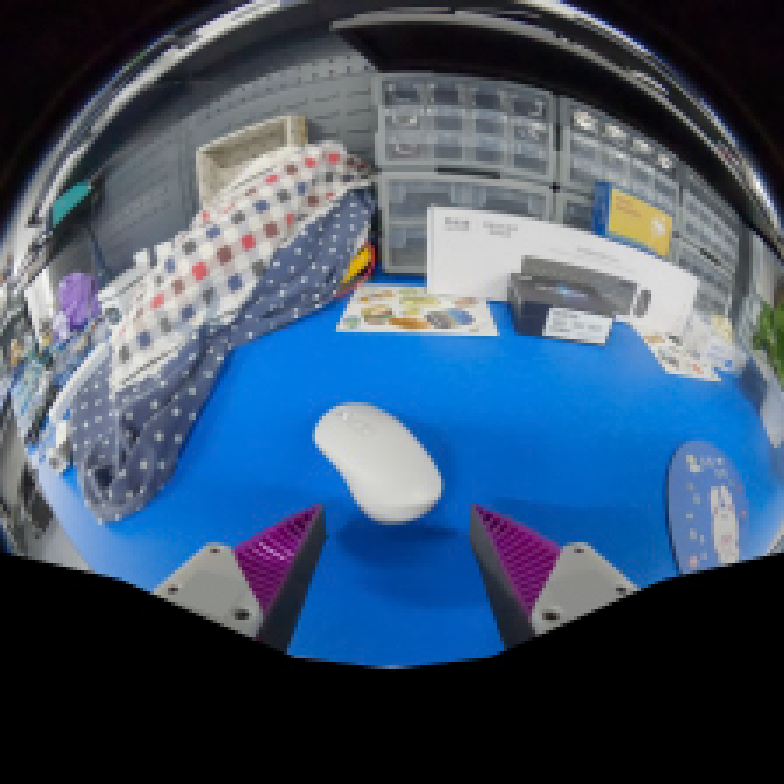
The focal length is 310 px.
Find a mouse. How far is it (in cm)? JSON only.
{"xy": [386, 470], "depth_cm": 20.3}
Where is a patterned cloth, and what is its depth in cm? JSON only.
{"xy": [215, 267], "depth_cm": 30.0}
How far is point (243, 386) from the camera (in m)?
0.31
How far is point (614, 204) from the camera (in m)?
0.28
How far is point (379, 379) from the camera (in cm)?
31.5
